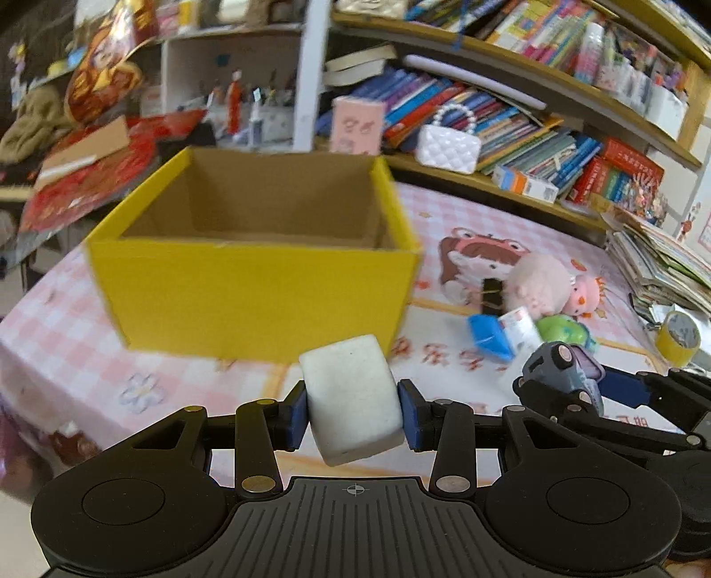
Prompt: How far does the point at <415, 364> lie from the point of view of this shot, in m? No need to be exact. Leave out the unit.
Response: 0.29

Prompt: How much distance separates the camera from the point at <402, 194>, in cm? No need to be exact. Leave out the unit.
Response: 59

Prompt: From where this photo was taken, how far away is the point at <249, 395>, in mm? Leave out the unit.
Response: 244

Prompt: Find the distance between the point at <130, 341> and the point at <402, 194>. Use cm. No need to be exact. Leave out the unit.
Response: 51

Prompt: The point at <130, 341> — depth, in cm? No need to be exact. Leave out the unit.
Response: 24

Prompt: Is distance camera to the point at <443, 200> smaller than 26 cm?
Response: no

